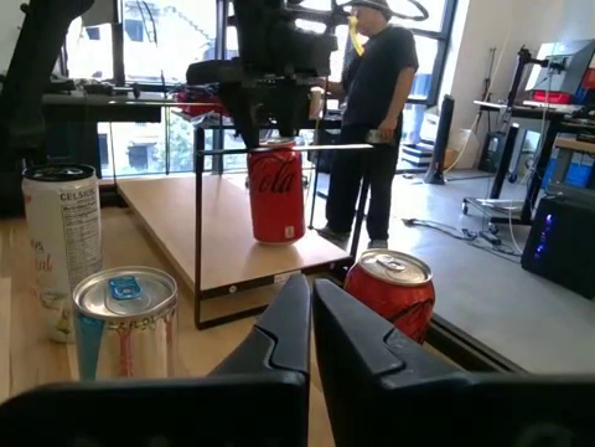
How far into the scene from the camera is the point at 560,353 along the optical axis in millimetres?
1897

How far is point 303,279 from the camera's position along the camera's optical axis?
10.2 centimetres

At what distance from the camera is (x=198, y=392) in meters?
0.034

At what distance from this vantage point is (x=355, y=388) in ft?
0.223

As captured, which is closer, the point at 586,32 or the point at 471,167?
the point at 586,32

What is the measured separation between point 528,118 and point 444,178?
1.900 metres

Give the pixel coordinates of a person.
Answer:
(373, 99)

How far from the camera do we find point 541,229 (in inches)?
104.51

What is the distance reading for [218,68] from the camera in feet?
1.235

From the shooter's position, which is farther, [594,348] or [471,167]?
[471,167]

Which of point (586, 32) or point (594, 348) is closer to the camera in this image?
point (594, 348)

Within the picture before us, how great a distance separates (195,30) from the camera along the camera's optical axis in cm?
317.5

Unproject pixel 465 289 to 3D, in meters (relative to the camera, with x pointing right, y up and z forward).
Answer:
(0.983, -0.389, 2.399)

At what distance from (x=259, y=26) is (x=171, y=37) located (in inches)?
124.13

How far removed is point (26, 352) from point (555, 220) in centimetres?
289.7

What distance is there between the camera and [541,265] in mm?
2668

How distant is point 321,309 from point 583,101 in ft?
11.964

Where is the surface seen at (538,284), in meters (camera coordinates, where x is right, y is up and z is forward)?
(1.495, -0.381, 2.548)
